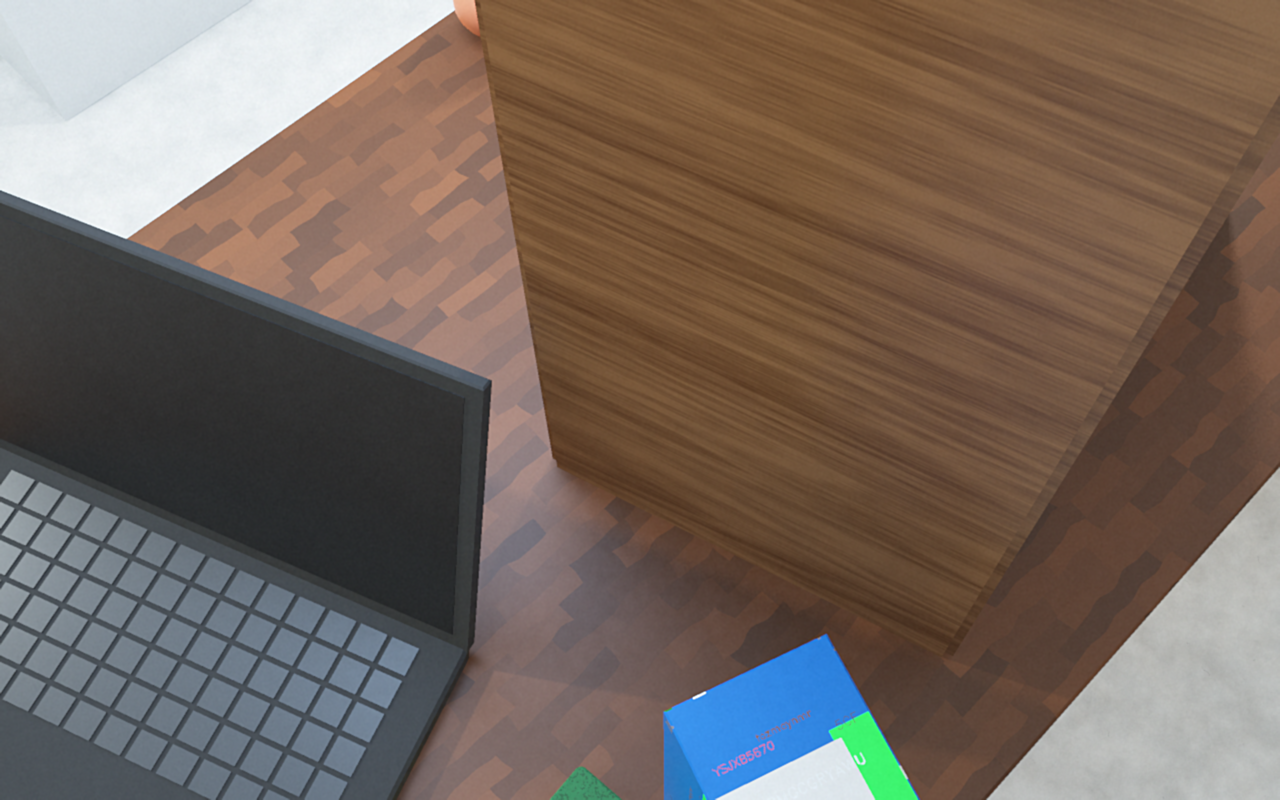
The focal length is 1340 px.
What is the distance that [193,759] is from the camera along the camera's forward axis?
0.683 metres

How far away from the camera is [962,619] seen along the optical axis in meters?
0.661

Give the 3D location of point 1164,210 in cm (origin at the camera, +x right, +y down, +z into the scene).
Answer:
(14.5, -5.2, 37.1)

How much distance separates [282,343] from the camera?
2.011 feet

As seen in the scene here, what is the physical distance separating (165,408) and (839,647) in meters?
0.373

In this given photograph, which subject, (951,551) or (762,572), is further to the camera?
(762,572)

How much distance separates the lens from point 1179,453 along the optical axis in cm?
76.9

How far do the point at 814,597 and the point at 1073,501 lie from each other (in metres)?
0.160

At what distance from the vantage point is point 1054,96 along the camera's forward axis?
357 mm

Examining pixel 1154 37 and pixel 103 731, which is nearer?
pixel 1154 37

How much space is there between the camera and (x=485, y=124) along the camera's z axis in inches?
35.09

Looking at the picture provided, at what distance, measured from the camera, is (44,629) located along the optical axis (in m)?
0.718

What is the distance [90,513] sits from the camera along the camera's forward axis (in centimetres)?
74.8

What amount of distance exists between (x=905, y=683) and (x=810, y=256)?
319 millimetres

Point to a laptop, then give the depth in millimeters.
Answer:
(220, 532), 731 millimeters

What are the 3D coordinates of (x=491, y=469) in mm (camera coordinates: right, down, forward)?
(-86, 40, 771)

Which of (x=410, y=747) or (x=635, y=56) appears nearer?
(x=635, y=56)

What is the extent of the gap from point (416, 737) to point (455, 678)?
3.7 cm
